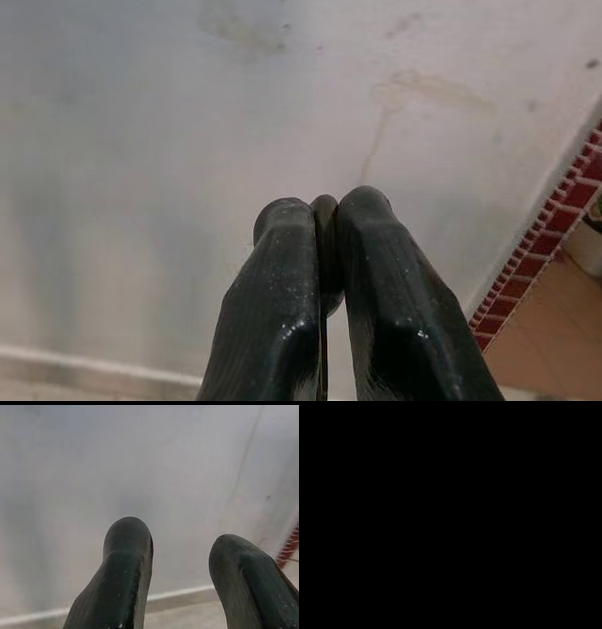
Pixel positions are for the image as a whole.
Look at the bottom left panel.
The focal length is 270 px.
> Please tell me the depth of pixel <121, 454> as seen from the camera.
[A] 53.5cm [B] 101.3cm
A
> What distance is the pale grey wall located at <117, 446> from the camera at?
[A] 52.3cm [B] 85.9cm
A
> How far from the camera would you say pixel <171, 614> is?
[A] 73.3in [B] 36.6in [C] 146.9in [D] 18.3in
B
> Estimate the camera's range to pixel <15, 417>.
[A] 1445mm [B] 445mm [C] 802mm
B
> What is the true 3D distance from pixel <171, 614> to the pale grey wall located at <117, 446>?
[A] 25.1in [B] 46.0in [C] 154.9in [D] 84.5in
A
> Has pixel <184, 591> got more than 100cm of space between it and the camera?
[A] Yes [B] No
B
